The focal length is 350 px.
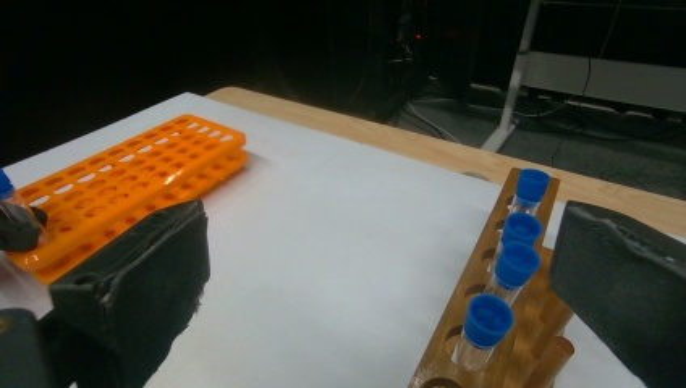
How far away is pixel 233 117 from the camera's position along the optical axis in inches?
22.58

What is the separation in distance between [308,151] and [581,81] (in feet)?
4.736

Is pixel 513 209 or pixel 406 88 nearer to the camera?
pixel 513 209

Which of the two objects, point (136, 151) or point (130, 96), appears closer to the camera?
point (136, 151)

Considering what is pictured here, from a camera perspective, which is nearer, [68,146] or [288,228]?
[288,228]

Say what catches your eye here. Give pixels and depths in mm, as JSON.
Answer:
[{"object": "wooden rack", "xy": [528, 337], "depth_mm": 239}]

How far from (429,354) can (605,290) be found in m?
0.109

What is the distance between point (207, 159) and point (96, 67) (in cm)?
92.3

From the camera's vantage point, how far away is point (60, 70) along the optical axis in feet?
3.087

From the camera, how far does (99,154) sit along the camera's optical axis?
40.2 centimetres

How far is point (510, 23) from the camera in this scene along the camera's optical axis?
1.840 meters

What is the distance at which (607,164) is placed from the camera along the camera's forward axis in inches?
57.37

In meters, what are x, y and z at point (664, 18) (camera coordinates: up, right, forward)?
(0.699, 1.286, 1.402)

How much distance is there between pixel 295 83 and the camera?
1.709 metres

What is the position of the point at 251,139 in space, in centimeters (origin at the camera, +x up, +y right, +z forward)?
(7.8, -13.2, 51.2)

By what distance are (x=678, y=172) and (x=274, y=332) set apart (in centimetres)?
179.3

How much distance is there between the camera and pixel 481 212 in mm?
362

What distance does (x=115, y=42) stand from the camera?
3.498 feet
